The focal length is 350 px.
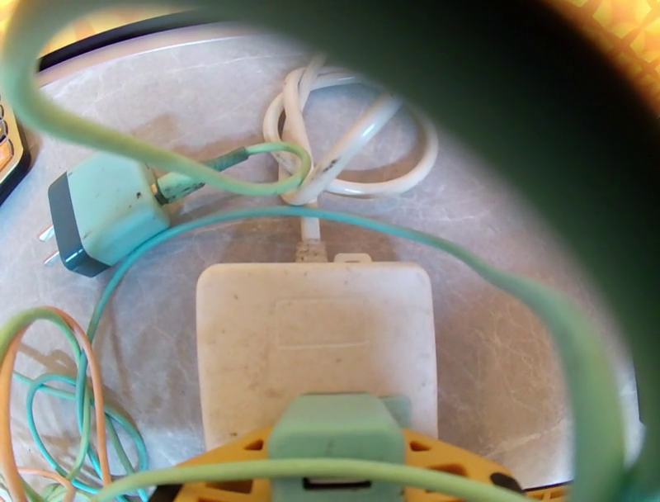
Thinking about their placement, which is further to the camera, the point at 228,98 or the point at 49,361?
the point at 228,98

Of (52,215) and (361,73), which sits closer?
(52,215)

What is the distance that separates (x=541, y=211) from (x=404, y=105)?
0.098 m

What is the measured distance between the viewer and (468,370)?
0.143 m

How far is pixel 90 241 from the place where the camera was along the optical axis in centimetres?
10.1

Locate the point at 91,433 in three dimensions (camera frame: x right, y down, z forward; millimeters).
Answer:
(-105, 73, 107)

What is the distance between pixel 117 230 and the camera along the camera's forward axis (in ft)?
0.342

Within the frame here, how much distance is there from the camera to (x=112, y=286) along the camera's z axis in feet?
0.398

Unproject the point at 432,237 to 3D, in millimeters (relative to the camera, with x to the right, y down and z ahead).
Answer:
(45, -13, 153)

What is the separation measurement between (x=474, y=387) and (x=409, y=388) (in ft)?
0.185

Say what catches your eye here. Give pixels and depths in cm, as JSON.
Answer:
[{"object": "green plug", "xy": [333, 428], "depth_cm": 5.8}]

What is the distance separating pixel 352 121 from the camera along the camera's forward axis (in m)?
0.158

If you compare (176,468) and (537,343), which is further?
(537,343)

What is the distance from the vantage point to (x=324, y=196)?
14.7 centimetres

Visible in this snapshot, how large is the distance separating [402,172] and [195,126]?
0.099m

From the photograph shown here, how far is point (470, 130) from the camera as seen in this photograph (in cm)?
17.1

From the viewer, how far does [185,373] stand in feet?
0.401

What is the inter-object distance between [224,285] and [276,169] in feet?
0.211
